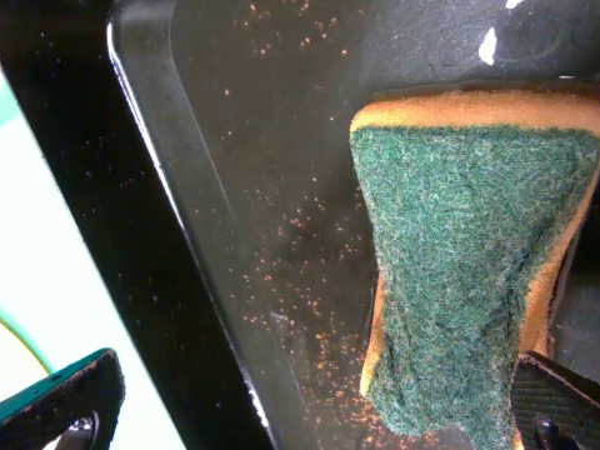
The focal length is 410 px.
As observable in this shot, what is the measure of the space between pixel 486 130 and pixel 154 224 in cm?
13.0

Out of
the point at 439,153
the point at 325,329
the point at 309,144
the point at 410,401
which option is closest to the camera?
the point at 439,153

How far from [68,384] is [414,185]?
0.08m

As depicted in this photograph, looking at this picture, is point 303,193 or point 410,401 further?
point 303,193

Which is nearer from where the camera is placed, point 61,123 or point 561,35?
point 561,35

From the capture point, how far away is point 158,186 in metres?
0.17

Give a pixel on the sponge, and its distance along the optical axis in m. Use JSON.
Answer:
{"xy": [469, 251], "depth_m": 0.088}

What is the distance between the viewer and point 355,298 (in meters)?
0.14

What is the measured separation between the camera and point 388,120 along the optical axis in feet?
0.30

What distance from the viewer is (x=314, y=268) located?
0.486 ft

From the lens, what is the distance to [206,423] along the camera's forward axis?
0.576ft

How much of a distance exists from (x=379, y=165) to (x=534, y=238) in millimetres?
36

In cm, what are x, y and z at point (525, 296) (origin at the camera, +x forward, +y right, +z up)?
(9.0, 5.2, -1.6)

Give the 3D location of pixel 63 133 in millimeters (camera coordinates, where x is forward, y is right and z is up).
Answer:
(143, -82, 32)

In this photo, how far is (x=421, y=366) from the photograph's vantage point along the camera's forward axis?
105 millimetres

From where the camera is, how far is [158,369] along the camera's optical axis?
0.530 feet

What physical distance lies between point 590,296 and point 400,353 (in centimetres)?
5.3

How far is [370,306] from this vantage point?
0.14 m
